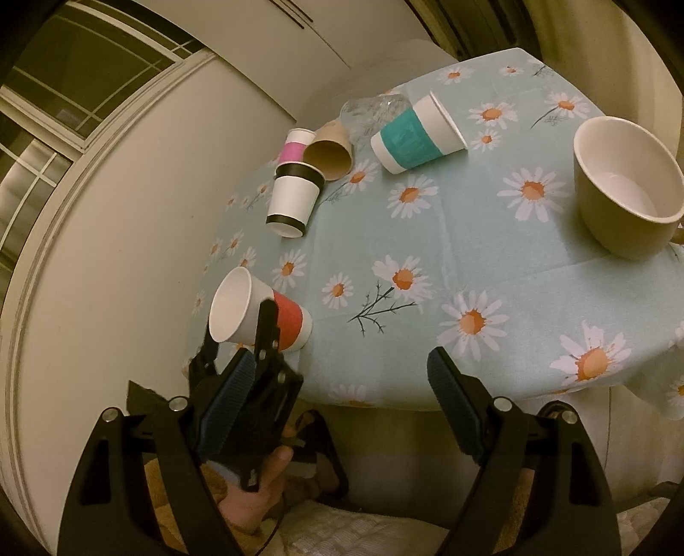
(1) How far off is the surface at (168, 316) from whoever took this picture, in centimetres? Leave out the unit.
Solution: 73.3
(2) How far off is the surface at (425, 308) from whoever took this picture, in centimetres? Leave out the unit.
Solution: 20.6
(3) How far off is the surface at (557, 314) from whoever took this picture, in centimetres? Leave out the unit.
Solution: 13.3
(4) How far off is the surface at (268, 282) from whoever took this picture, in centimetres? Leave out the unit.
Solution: 36.7
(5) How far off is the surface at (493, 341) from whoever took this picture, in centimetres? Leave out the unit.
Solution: 16.0
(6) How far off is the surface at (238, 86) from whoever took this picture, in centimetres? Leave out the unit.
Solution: 113.3
